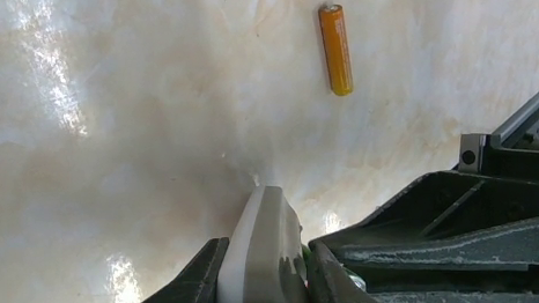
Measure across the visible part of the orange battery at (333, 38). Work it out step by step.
Actual size ≈ 4.3 cm
Endpoints: (329, 4), (341, 95)
Size in pixels = sqrt((341 - 329)^2 + (95 - 4)^2) = 92 px
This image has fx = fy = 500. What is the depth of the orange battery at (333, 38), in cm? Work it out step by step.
Depth = focal length * actual size / size in pixels = 500 * 4.3 / 92 = 23.4 cm
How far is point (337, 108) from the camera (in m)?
0.259
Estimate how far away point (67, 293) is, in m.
0.173
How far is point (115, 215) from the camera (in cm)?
17.7
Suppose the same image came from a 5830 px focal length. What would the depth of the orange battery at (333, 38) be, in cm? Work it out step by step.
Depth = focal length * actual size / size in pixels = 5830 * 4.3 / 92 = 272.5 cm
